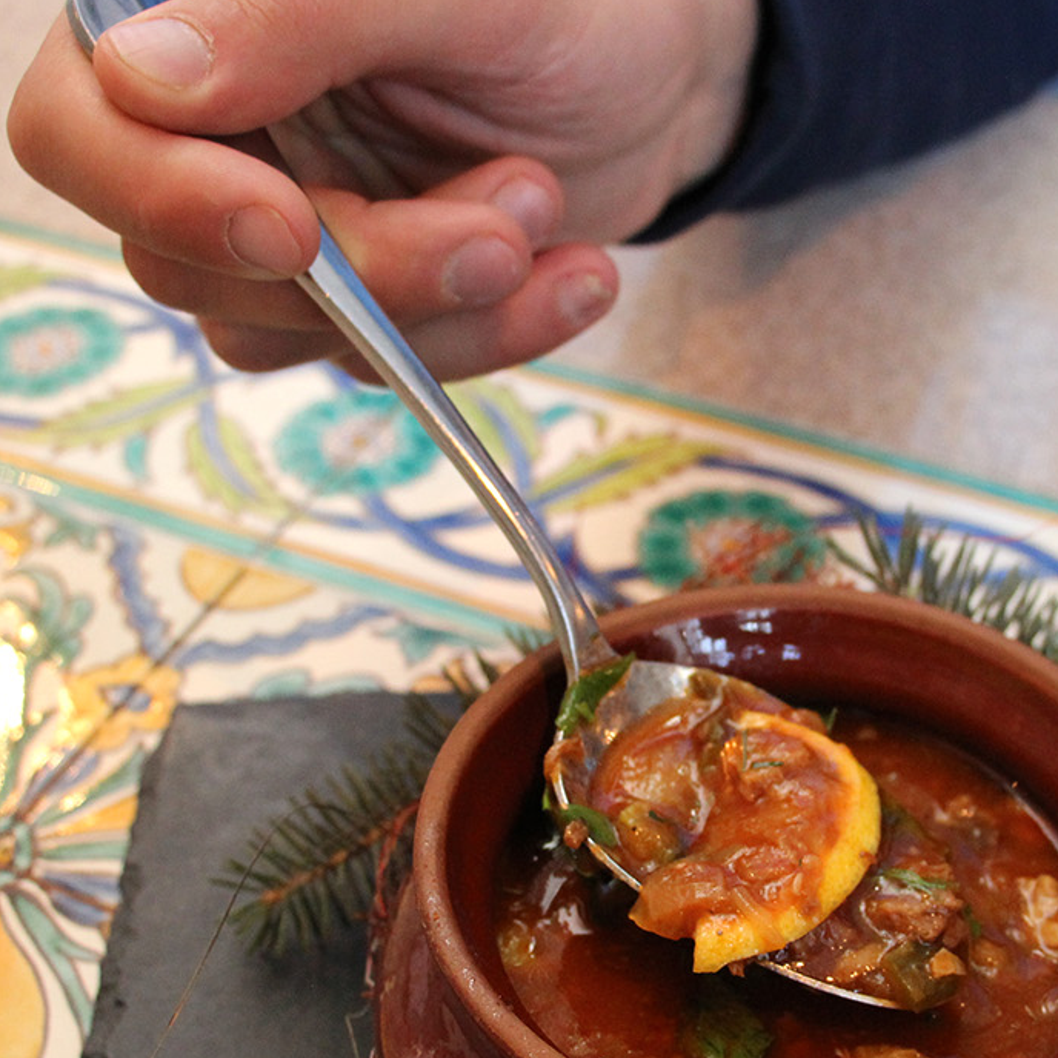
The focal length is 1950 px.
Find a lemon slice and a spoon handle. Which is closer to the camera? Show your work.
Lemon slice: pixel (768, 843), depth ≈ 30.8 cm
Spoon handle: pixel (459, 445), depth ≈ 34.2 cm
Comparison: 30.8 < 34.2
Closer: lemon slice
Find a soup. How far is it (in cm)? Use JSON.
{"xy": [801, 1041], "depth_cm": 30.8}
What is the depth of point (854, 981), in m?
0.304
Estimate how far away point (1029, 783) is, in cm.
34.5
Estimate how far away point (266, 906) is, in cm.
36.2
